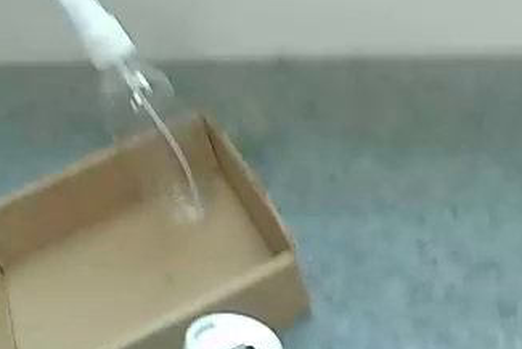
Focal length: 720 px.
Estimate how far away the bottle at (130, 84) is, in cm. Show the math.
Real span ≈ 13.6 cm
Edge pixels: (97, 0), (186, 221)
Span in the image = √((186 − 97)² + (221 − 0)²) = 238 px
Depth = focal length × real span / span in the image = 720 × 13.6 / 238 = 41.1 cm
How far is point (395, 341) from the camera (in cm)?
33.9
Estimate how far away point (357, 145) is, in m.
0.45
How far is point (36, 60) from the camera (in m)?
0.64
